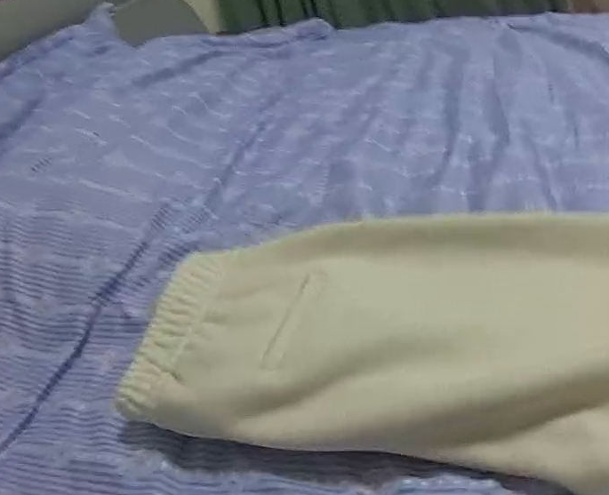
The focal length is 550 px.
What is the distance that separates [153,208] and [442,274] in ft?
1.133

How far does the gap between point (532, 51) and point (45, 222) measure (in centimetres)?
81.0

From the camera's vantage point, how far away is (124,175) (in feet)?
2.097

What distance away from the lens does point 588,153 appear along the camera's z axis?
51.9 centimetres

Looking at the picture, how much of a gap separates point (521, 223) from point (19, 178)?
22.66 inches

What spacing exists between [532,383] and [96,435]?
0.324 metres

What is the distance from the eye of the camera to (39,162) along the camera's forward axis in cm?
65.1

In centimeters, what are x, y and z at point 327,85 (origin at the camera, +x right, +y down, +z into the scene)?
(3.1, -28.1, 91.9)

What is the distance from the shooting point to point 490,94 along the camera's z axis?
2.306ft

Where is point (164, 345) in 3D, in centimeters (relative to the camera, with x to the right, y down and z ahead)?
(-10.1, 6.6, 38.3)

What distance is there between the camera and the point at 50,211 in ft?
1.940

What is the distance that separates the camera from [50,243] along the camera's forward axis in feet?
1.857

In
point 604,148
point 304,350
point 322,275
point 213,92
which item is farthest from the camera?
point 213,92

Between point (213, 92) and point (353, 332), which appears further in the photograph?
point (213, 92)

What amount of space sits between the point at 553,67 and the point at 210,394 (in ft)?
2.377

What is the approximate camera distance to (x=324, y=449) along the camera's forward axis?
0.308m

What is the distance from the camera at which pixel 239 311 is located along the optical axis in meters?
0.390

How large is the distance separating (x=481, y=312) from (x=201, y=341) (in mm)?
193

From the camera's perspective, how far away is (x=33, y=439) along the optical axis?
0.416m

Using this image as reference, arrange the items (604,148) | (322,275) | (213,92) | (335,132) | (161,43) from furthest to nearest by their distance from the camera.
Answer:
(161,43), (213,92), (335,132), (604,148), (322,275)

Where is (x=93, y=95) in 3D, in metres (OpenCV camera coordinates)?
(-0.331, -0.251, 0.798)

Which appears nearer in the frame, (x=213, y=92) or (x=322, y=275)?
(x=322, y=275)
